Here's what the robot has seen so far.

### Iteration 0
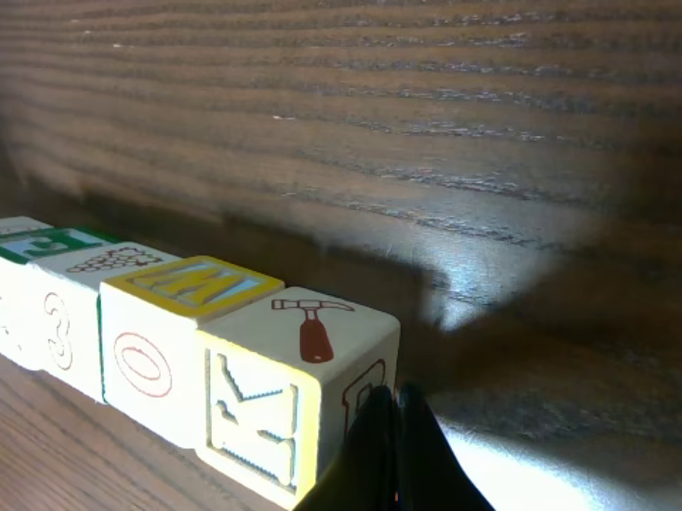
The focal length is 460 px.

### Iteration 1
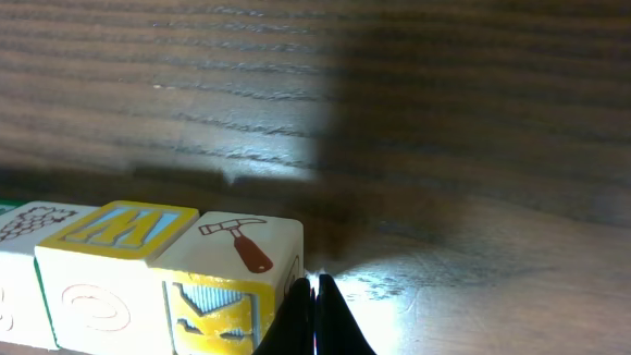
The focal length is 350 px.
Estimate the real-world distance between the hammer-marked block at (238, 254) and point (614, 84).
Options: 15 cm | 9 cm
9 cm
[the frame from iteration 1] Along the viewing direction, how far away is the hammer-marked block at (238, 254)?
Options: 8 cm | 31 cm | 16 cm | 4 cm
8 cm
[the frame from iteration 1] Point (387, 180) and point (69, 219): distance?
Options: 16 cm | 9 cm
9 cm
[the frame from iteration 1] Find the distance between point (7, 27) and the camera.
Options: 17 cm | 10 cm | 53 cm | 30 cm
10 cm
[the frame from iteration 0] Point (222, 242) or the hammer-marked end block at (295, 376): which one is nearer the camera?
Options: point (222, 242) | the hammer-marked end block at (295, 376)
the hammer-marked end block at (295, 376)
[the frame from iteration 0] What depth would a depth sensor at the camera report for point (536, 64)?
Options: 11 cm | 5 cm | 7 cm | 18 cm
7 cm
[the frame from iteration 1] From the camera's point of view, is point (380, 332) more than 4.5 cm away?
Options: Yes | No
Yes
